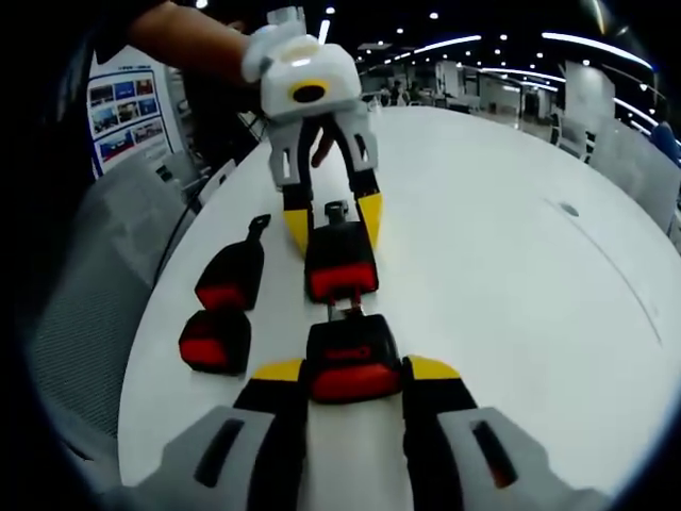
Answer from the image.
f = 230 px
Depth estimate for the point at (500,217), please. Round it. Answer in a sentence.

The camera is separated from the point at (500,217) by 22 cm.

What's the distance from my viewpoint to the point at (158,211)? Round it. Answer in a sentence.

In camera coordinates, the point at (158,211) has a depth of 27 cm.

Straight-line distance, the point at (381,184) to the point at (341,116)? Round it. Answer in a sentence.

The actual distance between the point at (381,184) and the point at (341,116) is close to 15 cm.

